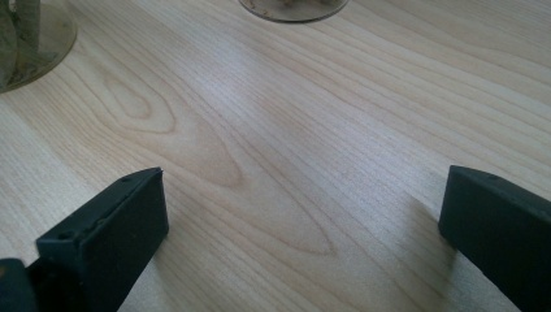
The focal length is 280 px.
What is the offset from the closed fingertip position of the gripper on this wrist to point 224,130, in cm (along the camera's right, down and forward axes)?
(-2.9, -1.7, 0.0)

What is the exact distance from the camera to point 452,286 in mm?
86

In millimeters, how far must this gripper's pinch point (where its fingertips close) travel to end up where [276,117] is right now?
24

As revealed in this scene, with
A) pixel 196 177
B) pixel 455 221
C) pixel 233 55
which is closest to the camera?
pixel 455 221

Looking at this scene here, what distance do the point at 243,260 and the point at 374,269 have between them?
0.042m

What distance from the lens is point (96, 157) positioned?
10.7 cm

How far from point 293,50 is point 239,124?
0.047 meters

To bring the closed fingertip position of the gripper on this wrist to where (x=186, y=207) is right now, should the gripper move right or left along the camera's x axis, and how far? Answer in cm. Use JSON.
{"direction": "left", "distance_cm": 4.0}

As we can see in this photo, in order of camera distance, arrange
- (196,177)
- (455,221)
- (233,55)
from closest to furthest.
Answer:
(455,221), (196,177), (233,55)

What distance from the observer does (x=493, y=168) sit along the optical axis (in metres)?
0.104

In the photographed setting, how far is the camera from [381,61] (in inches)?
5.07

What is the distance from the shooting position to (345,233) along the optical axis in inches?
3.69

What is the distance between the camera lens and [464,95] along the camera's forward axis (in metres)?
0.120

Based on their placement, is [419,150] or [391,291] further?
[419,150]

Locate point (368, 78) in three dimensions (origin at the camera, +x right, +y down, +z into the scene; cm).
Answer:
(4.1, -3.4, 12.4)

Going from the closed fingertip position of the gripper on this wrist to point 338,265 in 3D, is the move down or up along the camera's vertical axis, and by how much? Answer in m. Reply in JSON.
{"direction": "down", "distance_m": 0.028}

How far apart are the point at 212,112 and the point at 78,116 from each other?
5.6cm

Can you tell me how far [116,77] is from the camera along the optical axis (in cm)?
12.6

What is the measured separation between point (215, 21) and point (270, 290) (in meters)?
0.126

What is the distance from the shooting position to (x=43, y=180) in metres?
0.103

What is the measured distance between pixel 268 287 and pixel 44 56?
13.7 cm

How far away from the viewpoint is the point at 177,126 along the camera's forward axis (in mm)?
114

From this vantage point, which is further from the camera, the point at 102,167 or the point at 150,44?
the point at 150,44

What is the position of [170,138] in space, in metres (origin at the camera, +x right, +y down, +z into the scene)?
(-0.041, -0.007, 0.111)

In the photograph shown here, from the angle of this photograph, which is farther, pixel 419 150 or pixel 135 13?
pixel 135 13

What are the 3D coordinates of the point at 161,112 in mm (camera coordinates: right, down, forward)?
(-47, -18, 117)

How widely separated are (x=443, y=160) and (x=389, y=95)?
0.034 metres
